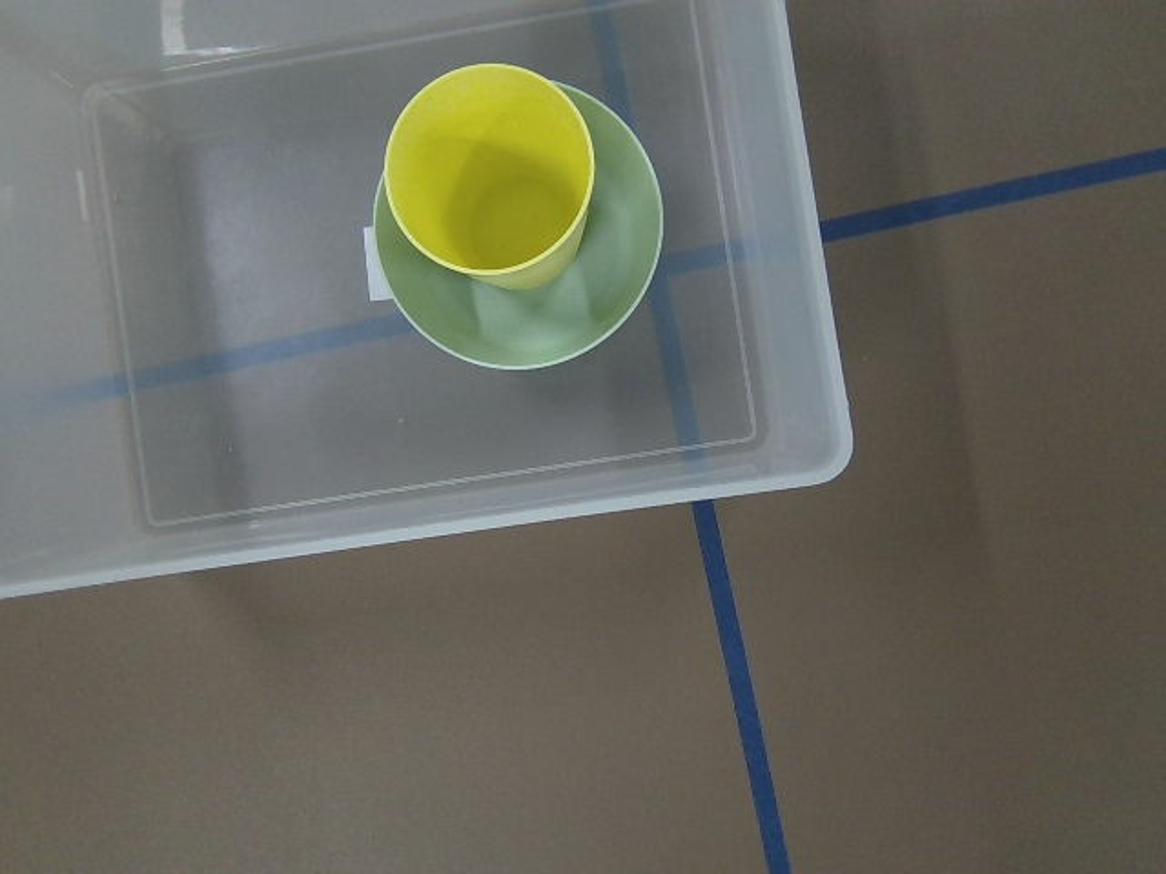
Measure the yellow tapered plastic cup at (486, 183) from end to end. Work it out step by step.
Real size ≈ 8.8 cm
Edges: (455, 270), (528, 72)
Size in pixels = √((528 - 455)² + (270 - 72)²) = 211 px
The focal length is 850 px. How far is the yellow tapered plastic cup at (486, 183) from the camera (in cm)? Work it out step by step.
Depth = focal length · real size / size in pixels = 850 · 8.8 / 211 = 35.5 cm
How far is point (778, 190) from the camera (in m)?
0.32
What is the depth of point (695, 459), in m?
0.39
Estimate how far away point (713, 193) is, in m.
0.39
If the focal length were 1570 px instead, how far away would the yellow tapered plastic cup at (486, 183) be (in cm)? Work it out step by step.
Depth = focal length · real size / size in pixels = 1570 · 8.8 / 211 = 65.5 cm
